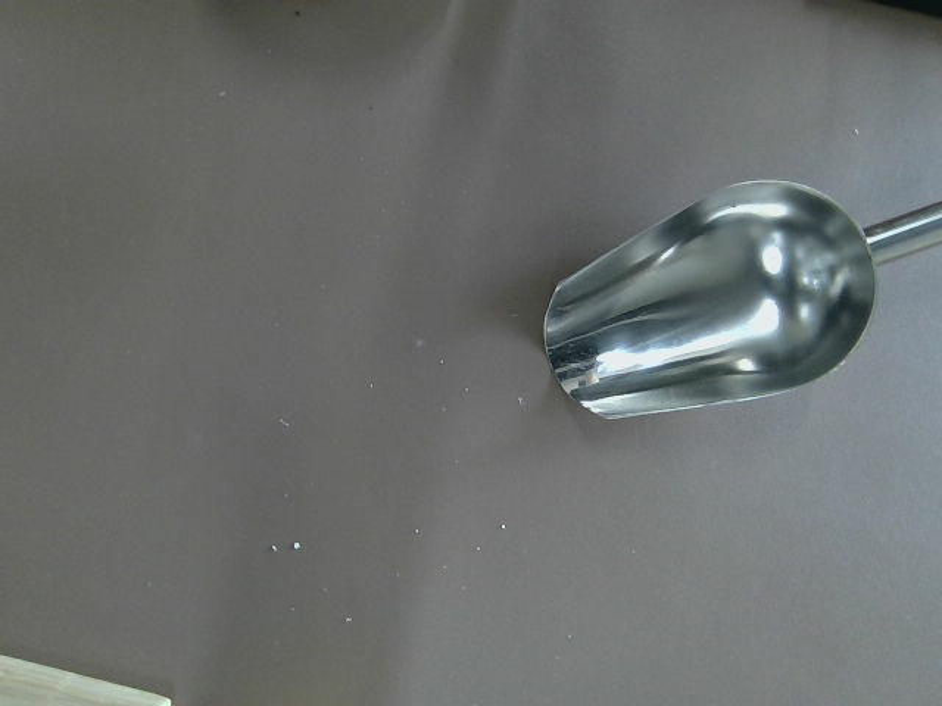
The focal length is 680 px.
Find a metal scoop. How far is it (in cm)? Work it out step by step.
Location: (705, 303)
Edges: (545, 322), (875, 271)
Apparent size = √((875 − 545)² + (322 − 271)²) = 334 px
True size ≈ 15.6 cm
Depth = focal length × true size / apparent size = 680 × 15.6 / 334 = 31.8 cm
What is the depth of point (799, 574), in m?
0.335
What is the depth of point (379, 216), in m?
0.349
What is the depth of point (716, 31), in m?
0.358
